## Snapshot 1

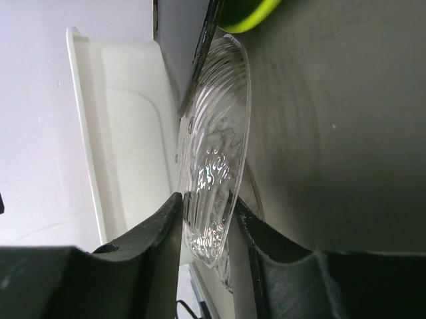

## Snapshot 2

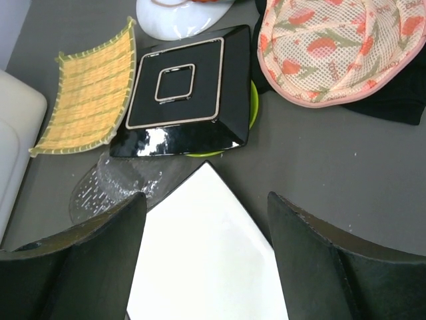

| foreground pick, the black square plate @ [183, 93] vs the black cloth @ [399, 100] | The black cloth |
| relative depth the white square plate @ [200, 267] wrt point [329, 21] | 4.5 cm |
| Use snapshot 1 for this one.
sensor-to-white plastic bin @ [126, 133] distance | 38.3 cm |
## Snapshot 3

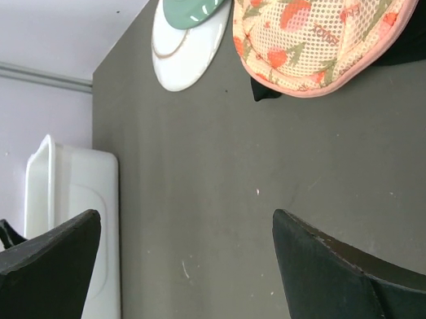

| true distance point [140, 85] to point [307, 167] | 41.7 cm |
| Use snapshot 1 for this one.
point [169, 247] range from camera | 8.7 cm |
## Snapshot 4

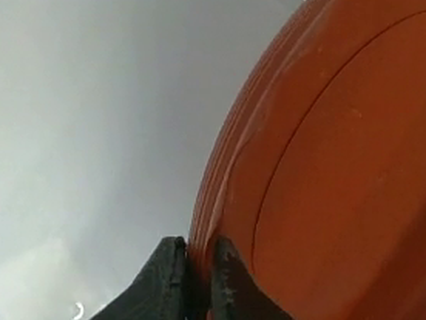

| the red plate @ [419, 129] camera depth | 21.3 cm |
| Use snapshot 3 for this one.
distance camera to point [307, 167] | 30.9 cm |
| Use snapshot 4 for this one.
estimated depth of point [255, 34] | 23.5 cm |
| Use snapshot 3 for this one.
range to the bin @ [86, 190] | 59.6 cm |
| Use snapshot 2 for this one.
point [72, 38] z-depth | 55.1 cm |
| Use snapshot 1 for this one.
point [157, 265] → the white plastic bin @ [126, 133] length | 34.2 cm |
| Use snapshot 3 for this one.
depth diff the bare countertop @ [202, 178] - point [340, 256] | 34.7 cm |
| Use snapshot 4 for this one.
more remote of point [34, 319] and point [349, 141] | Point [34, 319] |
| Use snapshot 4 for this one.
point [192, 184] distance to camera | 24.1 cm |
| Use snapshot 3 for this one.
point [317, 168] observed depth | 30.0 cm |
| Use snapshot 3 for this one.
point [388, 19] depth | 22.1 cm |
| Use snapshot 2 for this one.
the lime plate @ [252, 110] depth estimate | 35.2 cm |
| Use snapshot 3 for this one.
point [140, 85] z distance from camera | 62.2 cm |
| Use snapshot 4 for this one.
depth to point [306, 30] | 13.1 cm |
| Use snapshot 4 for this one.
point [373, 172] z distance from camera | 20.2 cm |
